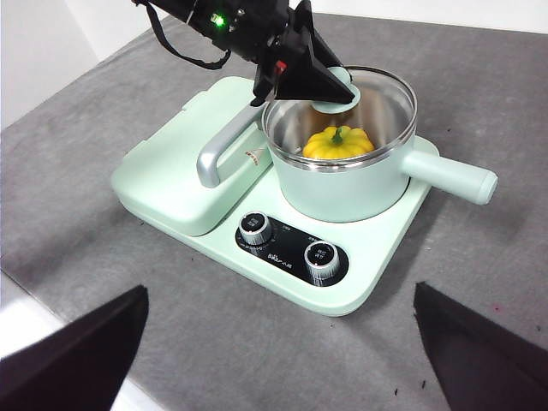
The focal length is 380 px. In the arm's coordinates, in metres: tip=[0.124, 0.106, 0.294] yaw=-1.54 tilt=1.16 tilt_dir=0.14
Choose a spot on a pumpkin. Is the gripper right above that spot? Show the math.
Pumpkin: at (338, 142)
Going straight down, the gripper lands: below the image
Offset right in the image ≈ 0.027 m
Offset up in the image ≈ 0.279 m
Image right, in the arm's axes = (cos(yaw), sin(yaw)) = (cos(-1.54), sin(-1.54)) = (0.031, -1.000)
Image up, in the arm's axes = (-sin(yaw), cos(yaw)) = (1.000, 0.031)
Move = offset right × image right + offset up × image up = 0.027 × (0.031, -1.000) + 0.279 × (1.000, 0.031) = (0.280, -0.018) m
Target = tip + move = (0.124, 0.106) + (0.280, -0.018) = (0.404, 0.088) m
Length of the move = √(0.280² + (-0.018)²) = 0.281 m
Lined up (within 0.02 m)? 0.281 ≥ 0.02, so no
